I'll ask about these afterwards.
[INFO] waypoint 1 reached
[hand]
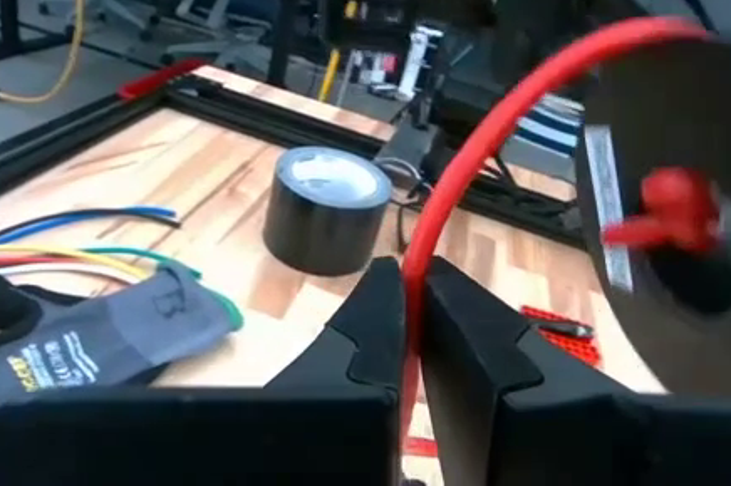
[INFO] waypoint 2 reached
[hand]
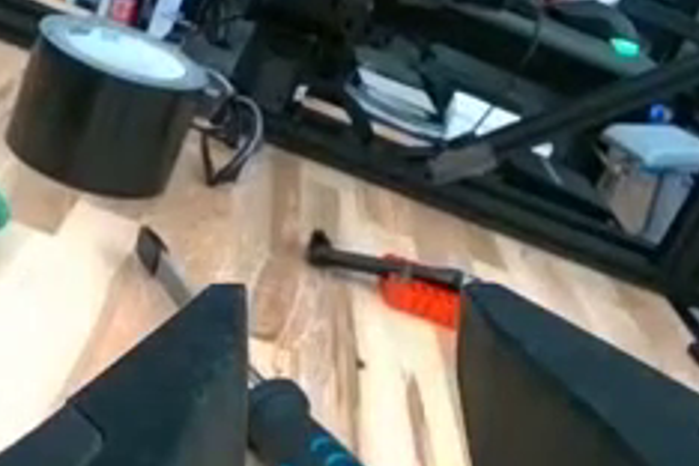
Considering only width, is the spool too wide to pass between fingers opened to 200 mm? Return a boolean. false
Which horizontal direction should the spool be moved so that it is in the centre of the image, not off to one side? right
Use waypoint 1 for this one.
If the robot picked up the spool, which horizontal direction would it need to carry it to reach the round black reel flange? right
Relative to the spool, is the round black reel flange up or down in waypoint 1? up
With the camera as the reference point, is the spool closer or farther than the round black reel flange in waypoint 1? farther
